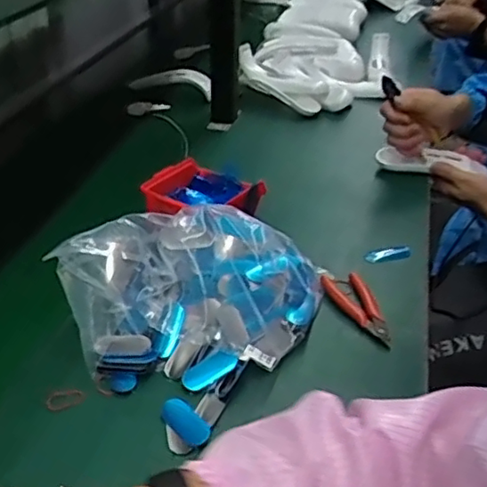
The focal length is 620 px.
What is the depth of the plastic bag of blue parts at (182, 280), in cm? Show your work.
Edge pixels: (65, 296), (320, 282)
True span ≈ 26.7 cm
Apparent span = sqrt((320 - 65)^2 + (296 - 282)^2) = 255 px
Depth = focal length * true span / apparent span = 620 * 26.7 / 255 = 64.9 cm
